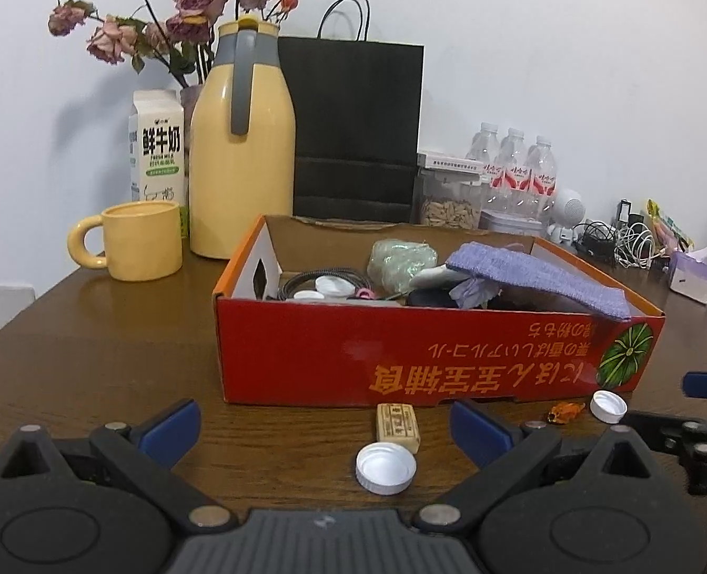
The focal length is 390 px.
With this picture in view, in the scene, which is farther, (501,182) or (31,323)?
(501,182)

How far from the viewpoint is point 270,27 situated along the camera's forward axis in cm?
41.2

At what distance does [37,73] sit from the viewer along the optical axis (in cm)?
53.2

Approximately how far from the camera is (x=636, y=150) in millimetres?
737

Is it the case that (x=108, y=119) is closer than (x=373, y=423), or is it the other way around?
(x=373, y=423)

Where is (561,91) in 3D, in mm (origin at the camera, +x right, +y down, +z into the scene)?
(449, -420, 678)

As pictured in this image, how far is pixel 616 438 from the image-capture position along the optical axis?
0.08m

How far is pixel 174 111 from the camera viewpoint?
0.49 meters

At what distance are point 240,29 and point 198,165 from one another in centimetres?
18.2

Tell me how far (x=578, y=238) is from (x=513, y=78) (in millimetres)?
366

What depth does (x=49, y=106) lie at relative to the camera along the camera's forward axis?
1.865ft

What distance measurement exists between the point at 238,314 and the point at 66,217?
2.400ft

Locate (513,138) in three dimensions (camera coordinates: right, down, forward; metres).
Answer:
(0.317, -0.292, 0.688)

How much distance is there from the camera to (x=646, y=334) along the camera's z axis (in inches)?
9.42

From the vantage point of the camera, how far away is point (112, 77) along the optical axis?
0.58 m

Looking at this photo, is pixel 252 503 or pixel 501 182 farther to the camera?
pixel 501 182

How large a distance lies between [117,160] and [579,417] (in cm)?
81.4

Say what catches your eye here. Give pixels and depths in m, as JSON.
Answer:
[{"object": "white plastic bottle cap", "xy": [386, 467], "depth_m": 0.177}, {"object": "yellow ceramic mug", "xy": [138, 240], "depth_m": 0.376}, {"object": "black paper bag", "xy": [355, 126], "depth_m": 0.575}, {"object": "purple knitted cloth", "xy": [543, 277], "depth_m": 0.260}, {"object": "small beige rectangular block", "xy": [398, 426], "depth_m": 0.204}, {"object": "white milk carton", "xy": [155, 148], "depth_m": 0.490}]
